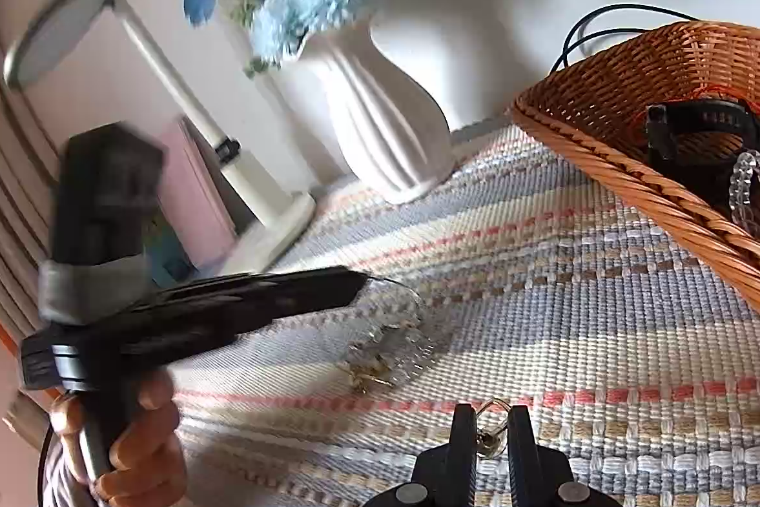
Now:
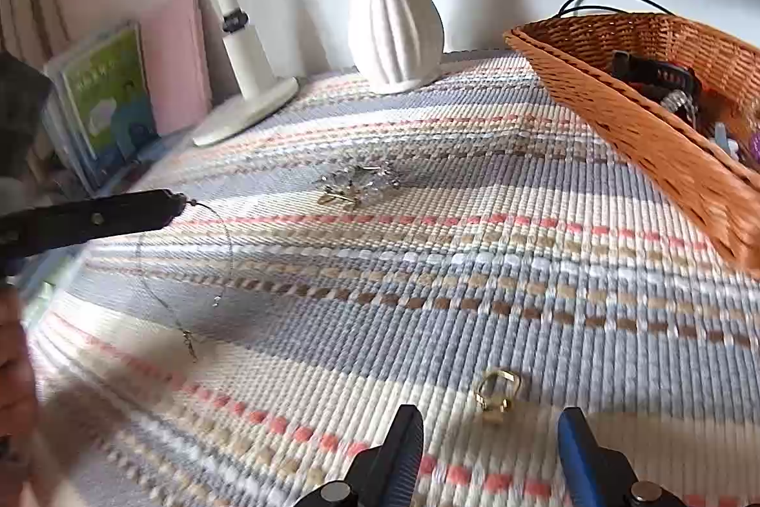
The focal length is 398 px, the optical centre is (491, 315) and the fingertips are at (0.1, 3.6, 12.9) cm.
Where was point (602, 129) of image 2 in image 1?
[655, 220]
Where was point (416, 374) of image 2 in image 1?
out of view
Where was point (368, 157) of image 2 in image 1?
[395, 307]
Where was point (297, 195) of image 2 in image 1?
[329, 367]
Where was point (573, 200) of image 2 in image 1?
[642, 347]
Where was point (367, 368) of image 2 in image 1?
out of view
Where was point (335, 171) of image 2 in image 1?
[362, 334]
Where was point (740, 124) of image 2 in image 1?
out of view
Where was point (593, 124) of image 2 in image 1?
[644, 209]
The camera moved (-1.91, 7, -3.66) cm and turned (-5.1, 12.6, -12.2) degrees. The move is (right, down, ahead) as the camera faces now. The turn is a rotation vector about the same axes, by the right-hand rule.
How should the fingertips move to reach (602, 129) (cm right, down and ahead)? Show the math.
Match in image 1: (655, 220)
Lens distortion: too large to triangulate
Depth ≈ 23.4 cm
Right of the camera ≈ 7.3 cm
Down from the camera ≈ -12.2 cm
Offset = (right, down, depth) − fingertips = (7.3, -12.2, 23.4) − (0.1, 3.6, 12.9) = (7.2, -15.8, 10.5) cm
Would closing now pinch that exact spot? no
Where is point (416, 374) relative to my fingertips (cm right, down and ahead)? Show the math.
Match in image 1: out of view, so can't triangulate
Depth ≈ 15.0 cm
Right of the camera = (x − centre x) × depth ÷ focal length = (416 − 491) × 15.0 ÷ 398 = -2.8 cm
Down from the camera = (y − centre y) × depth ÷ focal length = (374 − 315) × 15.0 ÷ 398 = 2.2 cm
Offset = (right, down, depth) − fingertips = (-2.8, 2.2, 15.0) − (0.1, 3.6, 12.9) = (-2.9, -1.4, 2.1) cm
Would closing now pinch that exact spot? no
